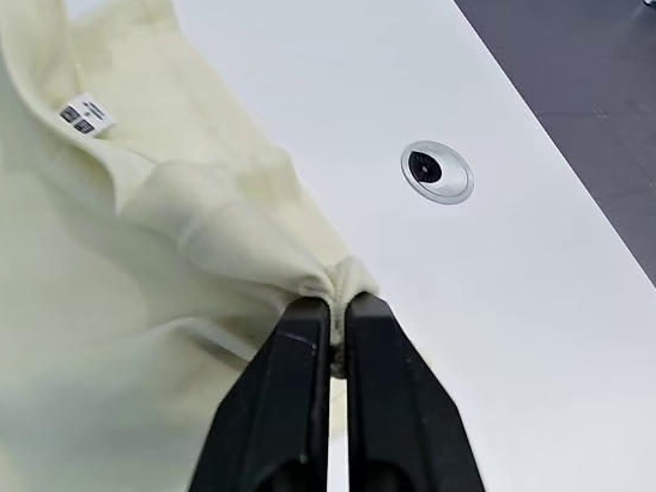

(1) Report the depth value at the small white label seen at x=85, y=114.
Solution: roughly 21.2 cm
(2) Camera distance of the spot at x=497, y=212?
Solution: roughly 26.8 cm
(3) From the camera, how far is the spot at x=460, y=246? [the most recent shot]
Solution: roughly 24.5 cm
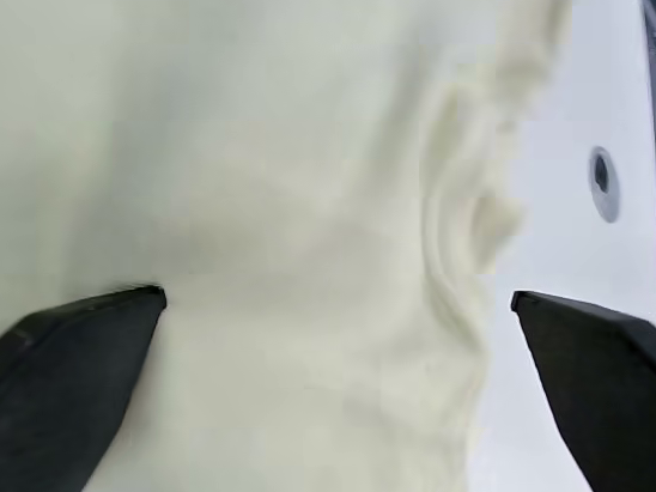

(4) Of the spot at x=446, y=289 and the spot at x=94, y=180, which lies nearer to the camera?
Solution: the spot at x=94, y=180
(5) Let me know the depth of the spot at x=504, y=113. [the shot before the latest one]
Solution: roughly 33.1 cm
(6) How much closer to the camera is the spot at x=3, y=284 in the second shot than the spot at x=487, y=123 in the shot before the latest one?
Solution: 23.6 cm
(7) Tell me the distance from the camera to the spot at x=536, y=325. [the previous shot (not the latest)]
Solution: roughly 22.6 cm
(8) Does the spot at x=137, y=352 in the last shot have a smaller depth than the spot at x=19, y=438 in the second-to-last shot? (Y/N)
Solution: Y
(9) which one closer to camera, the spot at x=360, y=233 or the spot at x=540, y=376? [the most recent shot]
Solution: the spot at x=540, y=376
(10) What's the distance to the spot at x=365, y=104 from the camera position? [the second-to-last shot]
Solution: roughly 29.4 cm
